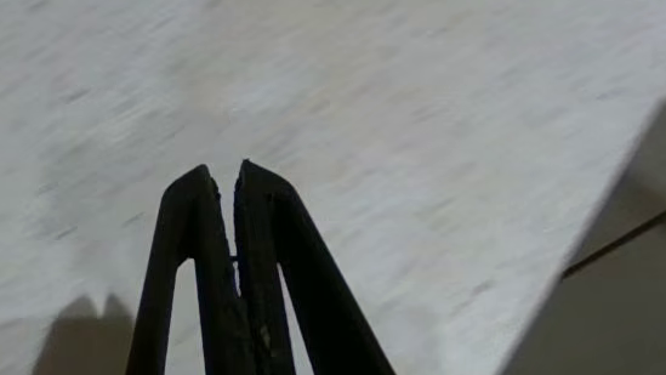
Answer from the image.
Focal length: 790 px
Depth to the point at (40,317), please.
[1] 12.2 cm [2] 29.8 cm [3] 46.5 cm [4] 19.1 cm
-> 4
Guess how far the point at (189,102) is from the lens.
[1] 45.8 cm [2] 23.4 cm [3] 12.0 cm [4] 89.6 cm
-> 2
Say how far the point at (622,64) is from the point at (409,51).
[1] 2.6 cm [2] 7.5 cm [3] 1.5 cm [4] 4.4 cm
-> 2
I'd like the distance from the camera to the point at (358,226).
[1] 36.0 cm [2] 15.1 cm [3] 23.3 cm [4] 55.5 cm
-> 3
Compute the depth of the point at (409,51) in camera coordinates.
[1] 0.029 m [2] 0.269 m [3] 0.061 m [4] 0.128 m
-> 2
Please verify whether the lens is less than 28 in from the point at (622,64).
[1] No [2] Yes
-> 2
